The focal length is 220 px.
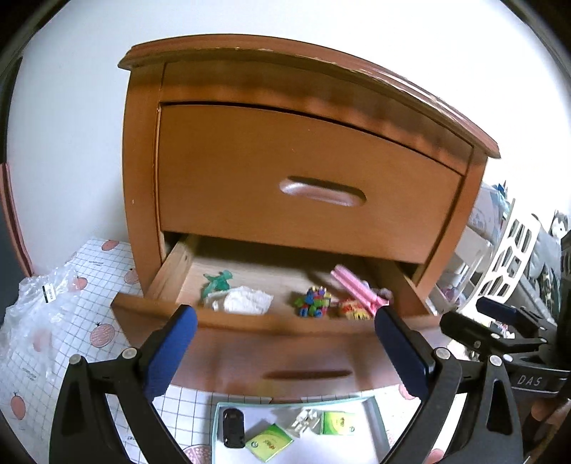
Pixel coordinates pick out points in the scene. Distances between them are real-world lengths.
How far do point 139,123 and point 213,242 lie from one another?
0.888 ft

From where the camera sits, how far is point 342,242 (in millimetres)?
262

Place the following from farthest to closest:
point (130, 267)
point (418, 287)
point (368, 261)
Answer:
point (130, 267) > point (368, 261) > point (418, 287)

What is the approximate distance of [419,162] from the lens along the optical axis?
21.0 centimetres

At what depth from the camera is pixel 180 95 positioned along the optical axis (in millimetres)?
162

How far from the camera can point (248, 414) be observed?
290 millimetres

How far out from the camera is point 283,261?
40.1cm

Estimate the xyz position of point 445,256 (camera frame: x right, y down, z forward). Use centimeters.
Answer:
(25.4, 1.8, 27.7)

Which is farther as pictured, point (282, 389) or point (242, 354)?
point (282, 389)

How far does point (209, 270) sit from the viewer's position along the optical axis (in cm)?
34.0

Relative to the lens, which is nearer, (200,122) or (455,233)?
(200,122)

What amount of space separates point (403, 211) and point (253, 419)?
396 mm

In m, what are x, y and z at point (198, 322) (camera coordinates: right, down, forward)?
(-0.064, 0.058, 0.149)

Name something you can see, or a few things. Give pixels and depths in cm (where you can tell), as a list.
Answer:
- clear plastic bag (32,314)
- white cloth (246,299): 24.9 cm
- colourful block toy (314,302): 29.1 cm
- green toy (216,280): 29.8 cm
- white tray (374,424)
- pink hair roller clip (353,287): 32.2 cm

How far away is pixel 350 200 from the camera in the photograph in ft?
0.772

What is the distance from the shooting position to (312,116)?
0.190m

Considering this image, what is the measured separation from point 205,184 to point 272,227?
0.089m

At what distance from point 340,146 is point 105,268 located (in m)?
0.690
